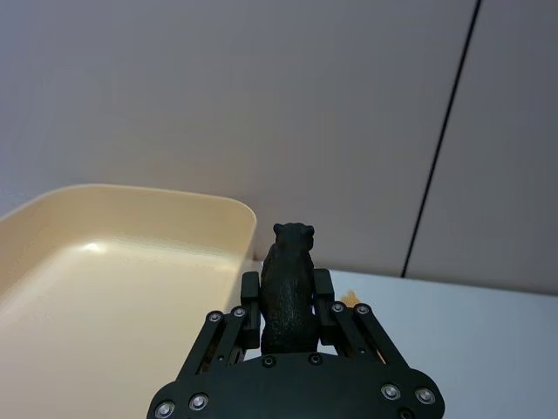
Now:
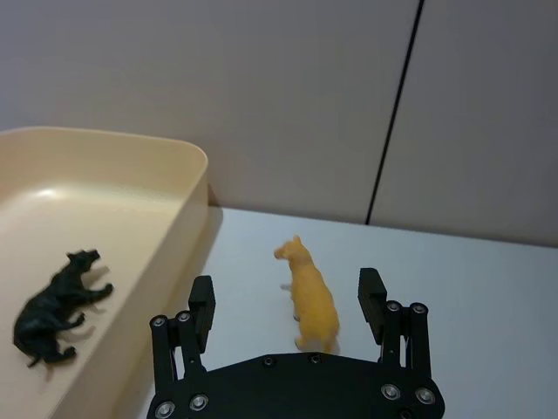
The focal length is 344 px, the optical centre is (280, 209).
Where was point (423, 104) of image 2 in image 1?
[458, 164]
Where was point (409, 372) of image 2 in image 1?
on the gripper
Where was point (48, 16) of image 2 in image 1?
[115, 86]
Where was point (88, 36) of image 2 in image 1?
[149, 103]
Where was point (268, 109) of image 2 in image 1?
[312, 168]
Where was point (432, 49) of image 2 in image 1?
[467, 116]
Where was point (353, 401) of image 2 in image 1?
on the gripper
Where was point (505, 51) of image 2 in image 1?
[533, 119]
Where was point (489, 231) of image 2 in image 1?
[523, 283]
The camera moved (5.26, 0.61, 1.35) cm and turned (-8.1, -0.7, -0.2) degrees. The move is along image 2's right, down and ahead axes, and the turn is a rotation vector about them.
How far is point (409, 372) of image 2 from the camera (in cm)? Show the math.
Match in image 1: it moves with the camera, so can't triangulate
Depth by eye ≈ 10.9 cm
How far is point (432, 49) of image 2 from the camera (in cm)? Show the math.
Match in image 1: (467, 116)
Lens distortion: small
Corrected for the turn = (467, 116) rotated by (8.1, 0.7, 0.2) degrees = (483, 61)
Disparity in x = 483 − 432 = 51 px
Pixels from centre = 483 − 280 = 203 px
Depth = (focal length × move right − pixels from centre × move ahead) / disparity = (344 × 5.26 − 203 × 1.35) / 51 = (1809.44 − 274.05) / 51 = 1535.39 / 51 = 30.1 cm
